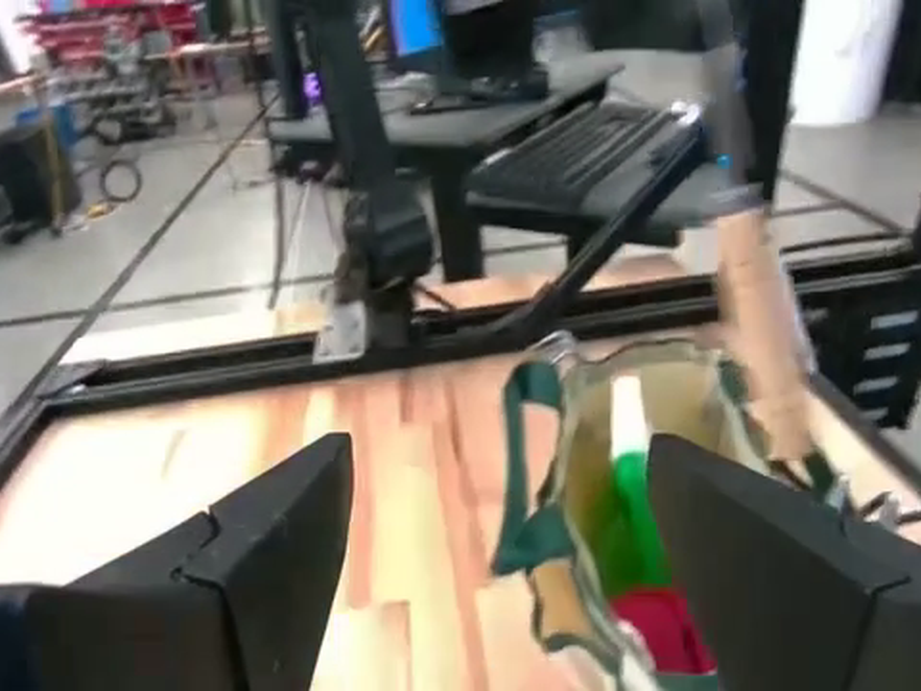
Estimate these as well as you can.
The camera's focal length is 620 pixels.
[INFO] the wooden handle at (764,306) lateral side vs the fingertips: right
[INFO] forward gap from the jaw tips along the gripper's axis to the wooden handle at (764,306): 9cm
